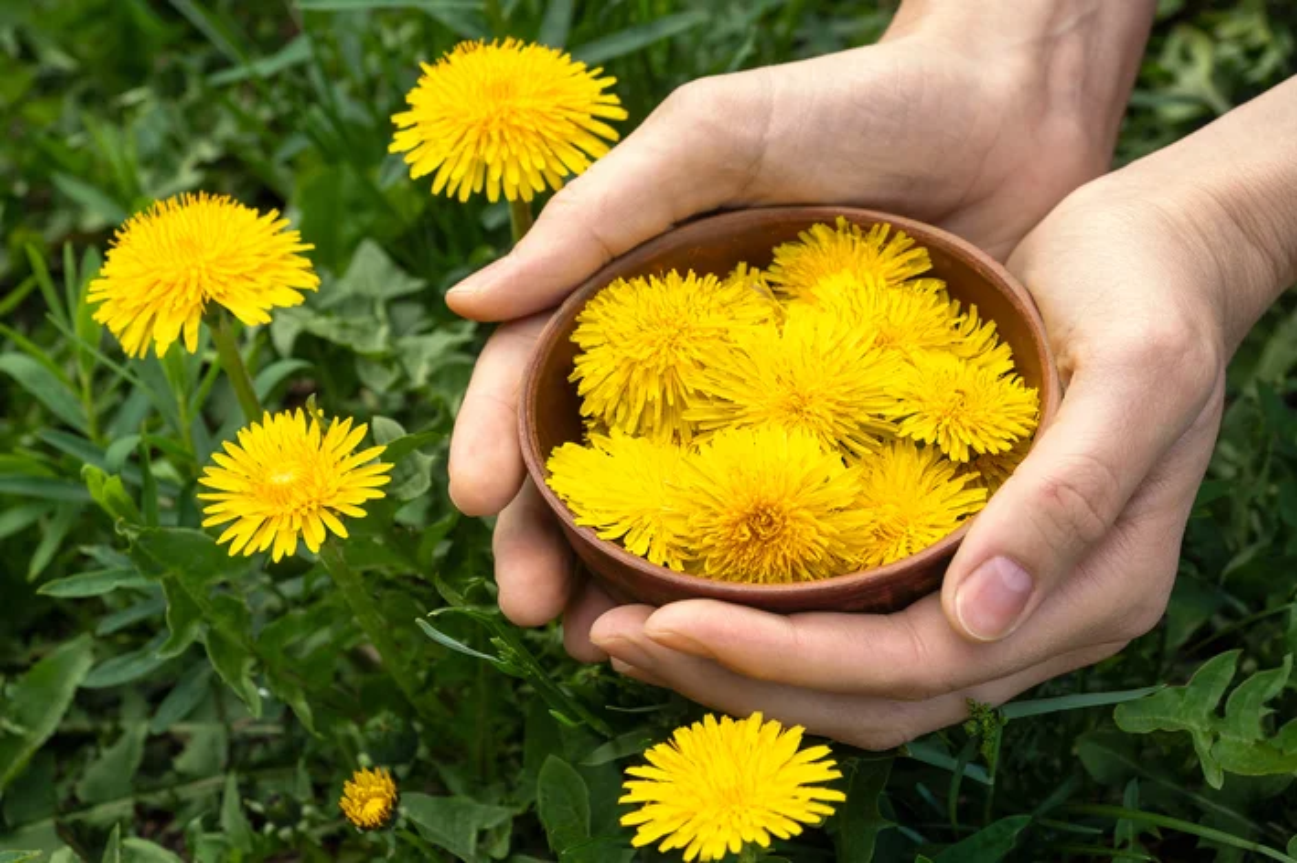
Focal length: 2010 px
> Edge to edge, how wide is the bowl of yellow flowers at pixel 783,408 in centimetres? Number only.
11.9
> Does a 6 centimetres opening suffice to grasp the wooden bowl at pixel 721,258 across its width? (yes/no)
No.
